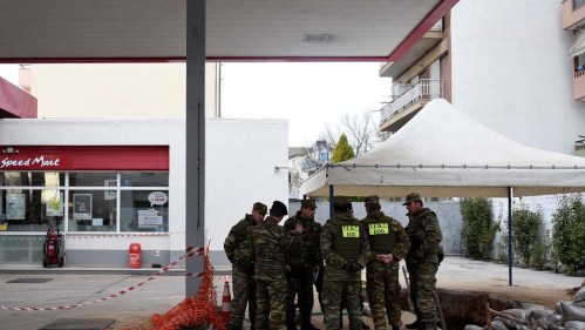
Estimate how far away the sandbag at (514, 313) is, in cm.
740.4
